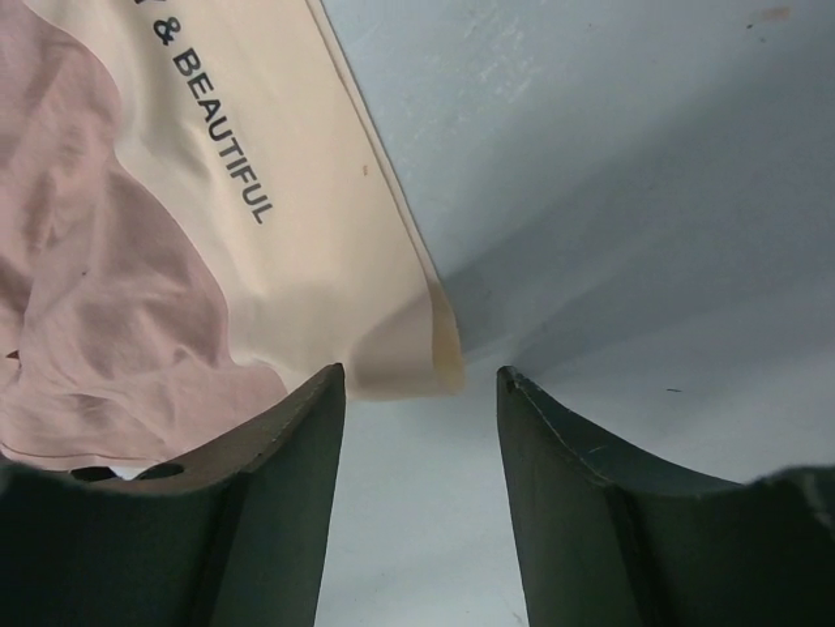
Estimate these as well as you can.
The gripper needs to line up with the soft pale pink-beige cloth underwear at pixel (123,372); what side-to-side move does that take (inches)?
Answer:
Left: 4.3 in.
